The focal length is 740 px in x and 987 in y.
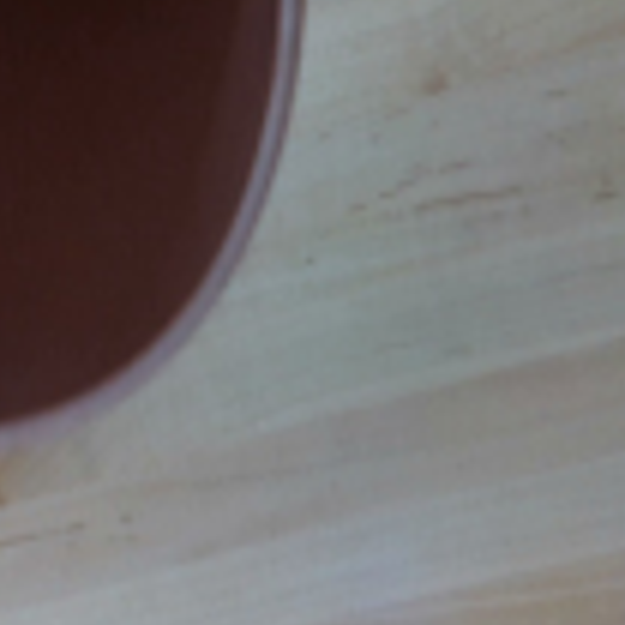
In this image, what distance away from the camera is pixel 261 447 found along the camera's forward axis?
0.226m

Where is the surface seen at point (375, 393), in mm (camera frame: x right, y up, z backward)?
(19, -18, -219)

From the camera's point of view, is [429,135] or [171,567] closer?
[429,135]

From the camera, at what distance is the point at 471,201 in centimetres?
19.1

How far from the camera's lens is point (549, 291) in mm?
204

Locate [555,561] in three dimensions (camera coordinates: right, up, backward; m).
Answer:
(0.083, -0.064, -0.255)

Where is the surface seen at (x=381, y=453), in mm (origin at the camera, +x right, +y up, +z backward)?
(21, -33, -230)

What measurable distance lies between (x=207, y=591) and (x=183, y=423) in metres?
0.058

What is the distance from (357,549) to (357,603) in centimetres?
2.1

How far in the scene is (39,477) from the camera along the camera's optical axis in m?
0.227

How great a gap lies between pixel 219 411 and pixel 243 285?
0.034m

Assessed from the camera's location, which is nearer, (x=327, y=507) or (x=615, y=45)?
(x=615, y=45)

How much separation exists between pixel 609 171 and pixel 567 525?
100 mm

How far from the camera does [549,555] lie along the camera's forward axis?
0.254 m

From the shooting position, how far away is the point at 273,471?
0.758 ft

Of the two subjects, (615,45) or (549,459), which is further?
(549,459)

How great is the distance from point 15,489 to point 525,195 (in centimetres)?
16.2

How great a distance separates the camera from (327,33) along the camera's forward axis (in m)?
0.170

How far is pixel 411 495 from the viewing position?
238mm

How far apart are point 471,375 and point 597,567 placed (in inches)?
3.29

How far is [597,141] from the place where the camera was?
0.185 metres
